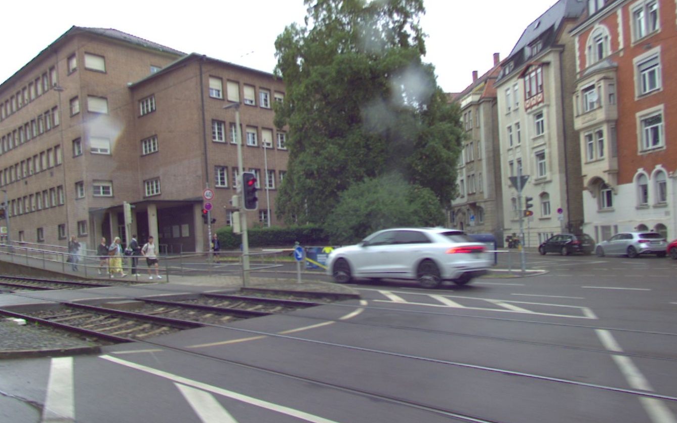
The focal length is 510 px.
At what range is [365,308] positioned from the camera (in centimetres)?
976

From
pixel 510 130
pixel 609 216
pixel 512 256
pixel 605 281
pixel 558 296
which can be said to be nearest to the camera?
pixel 558 296

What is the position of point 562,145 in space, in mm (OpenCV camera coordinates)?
(18333, -5172, 44047)

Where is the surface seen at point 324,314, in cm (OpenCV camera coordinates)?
(-26, 183, 917)

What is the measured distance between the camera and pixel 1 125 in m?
51.2

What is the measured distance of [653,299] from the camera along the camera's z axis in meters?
10.2

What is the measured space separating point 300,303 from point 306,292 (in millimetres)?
894

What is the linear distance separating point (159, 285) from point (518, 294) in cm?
1061

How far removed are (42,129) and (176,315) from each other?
42936mm

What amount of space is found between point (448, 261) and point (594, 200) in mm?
31060

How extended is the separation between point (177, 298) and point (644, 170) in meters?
32.5

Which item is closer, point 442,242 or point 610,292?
point 610,292

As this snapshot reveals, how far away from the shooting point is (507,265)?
12.6 m

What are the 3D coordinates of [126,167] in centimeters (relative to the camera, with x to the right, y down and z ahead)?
(-1790, -364, 4137)

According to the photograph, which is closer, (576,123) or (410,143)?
(410,143)

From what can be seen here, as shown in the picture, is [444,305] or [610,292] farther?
[610,292]

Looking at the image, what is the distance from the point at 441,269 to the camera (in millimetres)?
13270

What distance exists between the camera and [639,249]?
93.1ft

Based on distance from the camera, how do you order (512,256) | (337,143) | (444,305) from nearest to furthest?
(444,305) → (512,256) → (337,143)

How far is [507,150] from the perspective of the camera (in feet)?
173

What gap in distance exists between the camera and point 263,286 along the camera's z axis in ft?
43.9

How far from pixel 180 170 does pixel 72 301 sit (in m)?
27.0

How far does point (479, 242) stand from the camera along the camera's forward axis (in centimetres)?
1284
